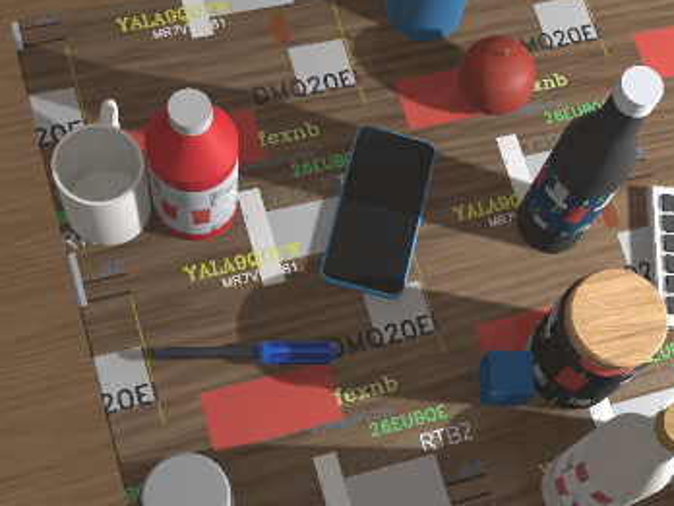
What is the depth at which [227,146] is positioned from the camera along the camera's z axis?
0.841 m

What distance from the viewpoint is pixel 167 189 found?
0.860 m

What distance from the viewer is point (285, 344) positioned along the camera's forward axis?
895 millimetres

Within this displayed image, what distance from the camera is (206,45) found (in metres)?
1.009

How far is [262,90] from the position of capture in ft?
3.276

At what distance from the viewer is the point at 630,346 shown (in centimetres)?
80.8

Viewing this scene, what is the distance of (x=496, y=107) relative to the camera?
0.973 meters

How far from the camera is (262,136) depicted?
98.2 centimetres
